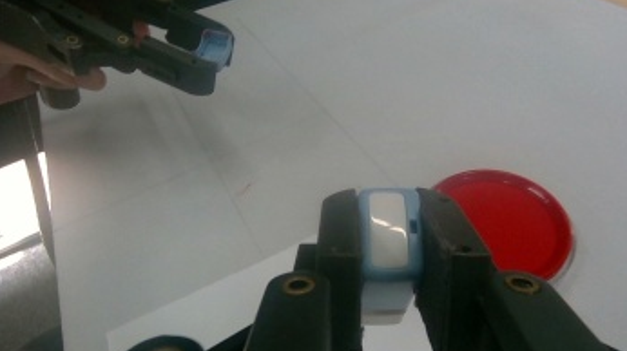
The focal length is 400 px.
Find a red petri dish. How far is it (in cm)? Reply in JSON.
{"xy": [515, 214], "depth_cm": 20.9}
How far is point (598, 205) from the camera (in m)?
0.224
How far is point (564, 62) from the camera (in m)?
0.313
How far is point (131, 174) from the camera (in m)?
0.275
